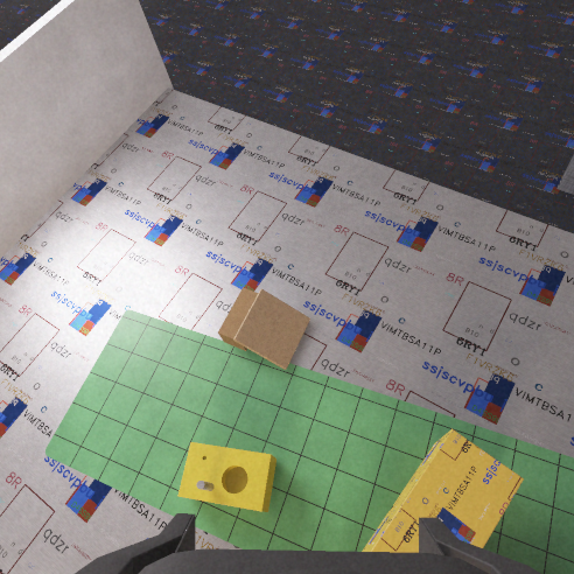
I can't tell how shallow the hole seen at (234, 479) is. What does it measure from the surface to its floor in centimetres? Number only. 1.6
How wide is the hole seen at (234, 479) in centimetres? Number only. 3.0
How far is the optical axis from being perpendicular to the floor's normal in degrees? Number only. 60
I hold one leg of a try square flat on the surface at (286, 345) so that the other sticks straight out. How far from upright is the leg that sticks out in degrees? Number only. 30
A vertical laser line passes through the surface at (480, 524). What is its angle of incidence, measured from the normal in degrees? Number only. 0
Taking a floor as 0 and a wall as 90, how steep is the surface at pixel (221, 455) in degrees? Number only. 0
